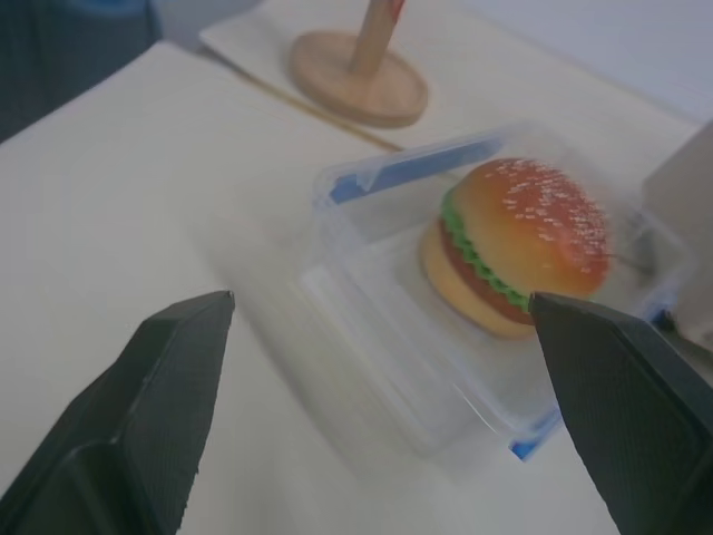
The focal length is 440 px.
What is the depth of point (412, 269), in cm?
27.0
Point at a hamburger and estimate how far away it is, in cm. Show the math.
Position in the image: (518, 231)
Edges: (452, 306), (580, 186)
Size in pixels = √((580 − 452)² + (306 − 186)²) = 175 px
Actual size ≈ 10.0 cm
Depth = focal length × actual size / size in pixels = 440 × 10.0 / 175 = 25.1 cm
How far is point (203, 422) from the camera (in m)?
0.082
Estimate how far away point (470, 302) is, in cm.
25.1
